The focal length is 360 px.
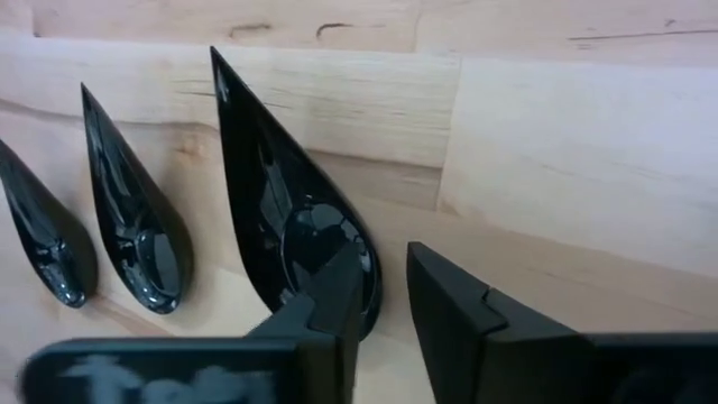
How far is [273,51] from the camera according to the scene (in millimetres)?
126

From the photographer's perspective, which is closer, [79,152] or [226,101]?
[226,101]

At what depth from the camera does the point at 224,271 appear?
15.2 centimetres

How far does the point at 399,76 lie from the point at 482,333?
0.074 meters

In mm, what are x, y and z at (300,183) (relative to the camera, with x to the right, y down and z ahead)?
(-17, -5, 107)

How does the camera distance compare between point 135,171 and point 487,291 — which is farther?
point 135,171

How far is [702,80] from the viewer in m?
0.076

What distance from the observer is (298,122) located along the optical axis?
0.409 ft

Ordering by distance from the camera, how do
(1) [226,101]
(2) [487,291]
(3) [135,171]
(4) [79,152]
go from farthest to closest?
(4) [79,152], (3) [135,171], (1) [226,101], (2) [487,291]

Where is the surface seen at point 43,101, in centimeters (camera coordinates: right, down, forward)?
(-17.8, -5.6, 20.5)

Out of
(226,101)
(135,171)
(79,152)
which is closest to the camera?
(226,101)

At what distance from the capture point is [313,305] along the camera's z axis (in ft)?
0.221

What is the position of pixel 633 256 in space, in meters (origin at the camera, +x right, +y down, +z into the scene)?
(0.065, 0.013, 0.085)

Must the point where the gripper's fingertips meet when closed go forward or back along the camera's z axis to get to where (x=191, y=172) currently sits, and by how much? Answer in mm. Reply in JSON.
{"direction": "forward", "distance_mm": 45}

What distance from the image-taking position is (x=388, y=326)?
0.118 m

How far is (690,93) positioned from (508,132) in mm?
37

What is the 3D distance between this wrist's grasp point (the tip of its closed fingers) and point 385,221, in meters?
0.013

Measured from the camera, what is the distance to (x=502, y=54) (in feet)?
0.304

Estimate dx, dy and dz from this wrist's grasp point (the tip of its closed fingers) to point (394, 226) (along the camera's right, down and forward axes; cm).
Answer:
(0.1, -1.0, 0.4)

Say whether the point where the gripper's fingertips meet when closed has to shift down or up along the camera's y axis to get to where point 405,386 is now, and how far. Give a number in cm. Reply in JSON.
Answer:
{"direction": "down", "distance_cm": 4.3}

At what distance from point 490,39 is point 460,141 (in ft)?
0.088

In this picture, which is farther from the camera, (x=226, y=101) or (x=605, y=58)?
(x=226, y=101)

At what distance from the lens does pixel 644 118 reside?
3.18 inches

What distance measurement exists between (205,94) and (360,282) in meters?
0.103

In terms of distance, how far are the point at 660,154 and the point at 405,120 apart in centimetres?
6.1

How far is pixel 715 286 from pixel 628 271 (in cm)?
1.5

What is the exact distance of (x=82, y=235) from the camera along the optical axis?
0.638 feet
